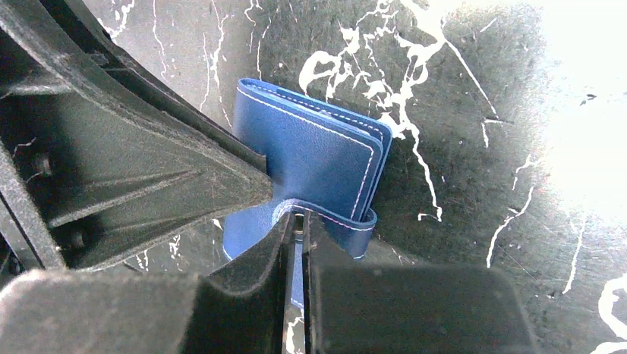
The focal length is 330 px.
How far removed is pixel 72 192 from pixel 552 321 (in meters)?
0.190

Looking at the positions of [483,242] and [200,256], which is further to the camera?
[200,256]

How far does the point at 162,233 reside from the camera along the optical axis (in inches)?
4.88

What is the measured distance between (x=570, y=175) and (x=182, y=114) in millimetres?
144

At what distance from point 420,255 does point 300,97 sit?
93mm

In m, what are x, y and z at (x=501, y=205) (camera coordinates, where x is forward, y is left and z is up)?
(0.130, -0.075, -0.011)

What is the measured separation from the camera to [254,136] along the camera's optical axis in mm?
153

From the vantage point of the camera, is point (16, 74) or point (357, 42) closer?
point (16, 74)

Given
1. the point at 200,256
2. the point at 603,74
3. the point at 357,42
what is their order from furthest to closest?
the point at 200,256, the point at 357,42, the point at 603,74

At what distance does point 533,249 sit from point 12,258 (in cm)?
18.0

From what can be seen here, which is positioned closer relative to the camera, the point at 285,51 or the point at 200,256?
the point at 285,51

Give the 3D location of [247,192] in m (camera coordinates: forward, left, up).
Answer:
(0.138, 0.028, -0.007)

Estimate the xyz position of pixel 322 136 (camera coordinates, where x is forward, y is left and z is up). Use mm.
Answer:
(137, -4, 17)

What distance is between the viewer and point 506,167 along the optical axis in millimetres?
124

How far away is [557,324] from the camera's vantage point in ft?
0.448

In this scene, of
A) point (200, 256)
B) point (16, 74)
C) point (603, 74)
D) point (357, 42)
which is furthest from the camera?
point (200, 256)

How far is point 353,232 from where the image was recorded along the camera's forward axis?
14.4 centimetres

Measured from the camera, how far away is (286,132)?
0.471 ft

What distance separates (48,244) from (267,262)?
0.068 meters

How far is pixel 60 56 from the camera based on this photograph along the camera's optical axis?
7.8cm

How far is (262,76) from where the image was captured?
0.159 metres

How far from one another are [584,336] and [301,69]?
16.5 cm

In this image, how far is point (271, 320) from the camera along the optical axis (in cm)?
7.6
